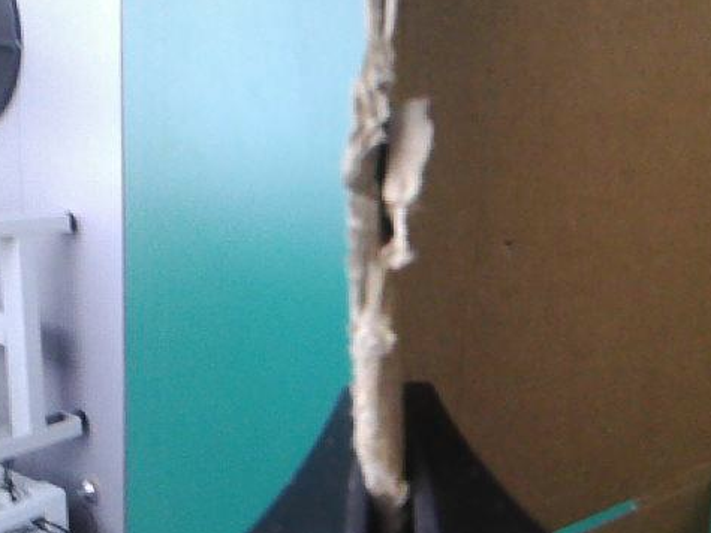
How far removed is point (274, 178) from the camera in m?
0.475

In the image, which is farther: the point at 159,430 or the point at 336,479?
the point at 159,430

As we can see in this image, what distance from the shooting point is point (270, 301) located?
492 millimetres

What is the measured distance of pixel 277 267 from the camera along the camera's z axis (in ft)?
1.588

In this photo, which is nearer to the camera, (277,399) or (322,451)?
(322,451)

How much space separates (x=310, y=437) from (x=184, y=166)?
0.209 metres

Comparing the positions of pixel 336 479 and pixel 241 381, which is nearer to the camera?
pixel 336 479

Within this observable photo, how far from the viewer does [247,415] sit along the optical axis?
20.46 inches

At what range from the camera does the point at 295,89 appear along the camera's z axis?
0.454 metres

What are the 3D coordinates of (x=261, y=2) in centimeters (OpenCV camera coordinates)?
(-5.9, -16.6, 46.3)

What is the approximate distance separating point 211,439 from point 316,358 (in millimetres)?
132

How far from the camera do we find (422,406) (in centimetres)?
10.6

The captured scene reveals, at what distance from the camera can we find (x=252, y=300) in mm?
504

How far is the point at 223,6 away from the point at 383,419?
44.5 centimetres

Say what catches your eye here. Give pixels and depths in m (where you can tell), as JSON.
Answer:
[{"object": "teal-green cover", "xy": [229, 222], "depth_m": 0.508}, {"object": "box", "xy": [581, 222]}]

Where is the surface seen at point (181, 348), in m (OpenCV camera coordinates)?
(-0.129, 0.061, 0.561)

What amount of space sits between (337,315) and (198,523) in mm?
227

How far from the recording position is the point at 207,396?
54.8cm
